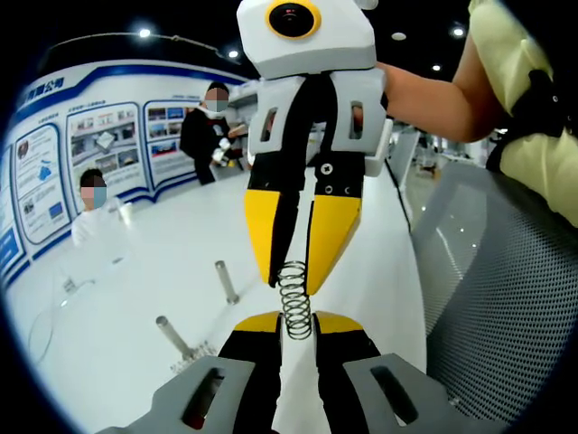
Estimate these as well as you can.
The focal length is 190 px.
[request] How far back from the lens is point x=324, y=233, in centimetres? Round it.
[reply] approx. 8 cm
[request] the depth at point x=424, y=158, in centimetres? Round it.
[reply] approx. 366 cm
[request] How far is point x=220, y=135 away from point x=256, y=134, in centimetres? Round it.
[reply] approx. 156 cm
[request] What distance is point x=231, y=119 from the camera at, in centimetres? Round it.
[reply] approx. 275 cm
[request] What's the camera depth reading for point x=193, y=255, in centimetres? Round it.
[reply] approx. 33 cm
